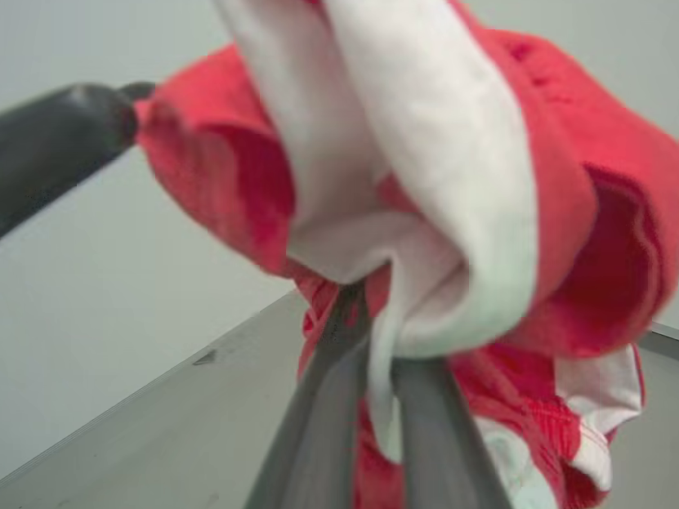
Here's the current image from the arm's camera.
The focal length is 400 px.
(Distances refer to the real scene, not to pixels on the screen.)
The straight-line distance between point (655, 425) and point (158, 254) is 85.6 centimetres.
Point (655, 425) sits 58.1 centimetres from the camera.
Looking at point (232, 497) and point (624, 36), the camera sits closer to point (624, 36).
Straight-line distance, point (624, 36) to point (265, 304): 80.0 centimetres.
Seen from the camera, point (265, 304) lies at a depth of 91.6 centimetres.
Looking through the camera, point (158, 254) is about 72.0 centimetres away.
